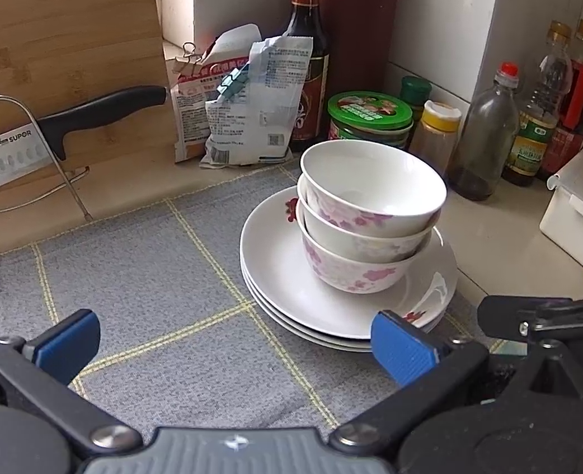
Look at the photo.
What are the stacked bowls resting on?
A stack of white plates
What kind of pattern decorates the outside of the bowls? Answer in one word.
Floral
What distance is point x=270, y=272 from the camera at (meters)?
0.332
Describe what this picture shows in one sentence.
A gripper with blue pads is in front of a kitchen counter where bowls and plates are stacked on a grey cloth with yellow lines, with a knife, packets, jars and bottles behind them.
